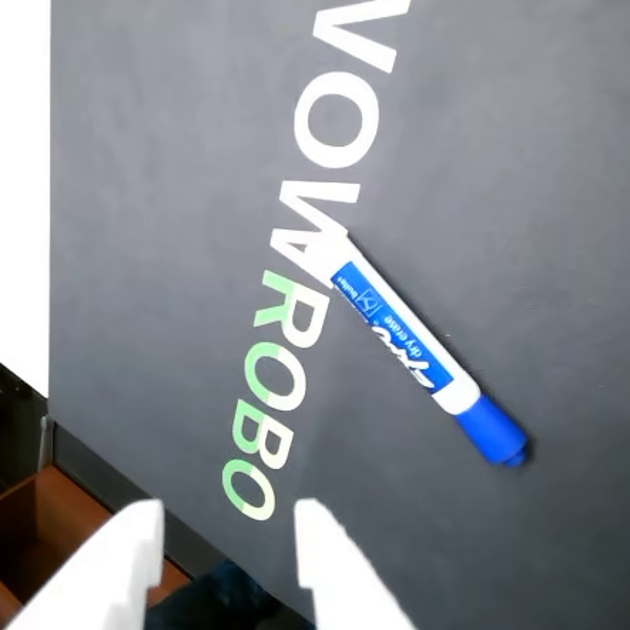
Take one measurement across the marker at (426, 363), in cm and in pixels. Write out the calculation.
True span ≈ 12.7 cm
Endpoints: (318, 243), (518, 465)
Span in the image = √((518 - 318)² + (465 - 243)²) = 299 px
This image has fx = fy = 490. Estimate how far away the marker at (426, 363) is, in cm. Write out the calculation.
Depth = focal length × true span / span in the image = 490 × 12.7 / 299 = 20.8 cm
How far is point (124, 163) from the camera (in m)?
0.30
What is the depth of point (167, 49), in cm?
25.8
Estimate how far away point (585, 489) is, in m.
0.20
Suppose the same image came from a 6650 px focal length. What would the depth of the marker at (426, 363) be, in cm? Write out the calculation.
Depth = focal length × true span / span in the image = 6650 × 12.7 / 299 = 282.5 cm
